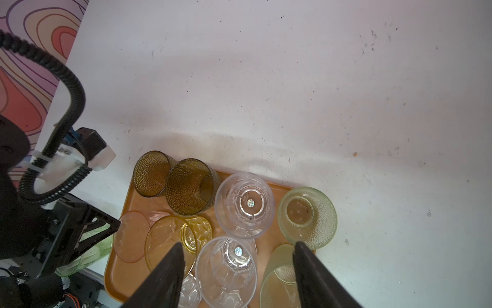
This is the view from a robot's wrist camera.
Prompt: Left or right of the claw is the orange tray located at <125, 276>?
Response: left

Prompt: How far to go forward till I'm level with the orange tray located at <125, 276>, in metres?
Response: 0.147 metres

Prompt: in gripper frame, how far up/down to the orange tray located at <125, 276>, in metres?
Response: 0.277 metres down

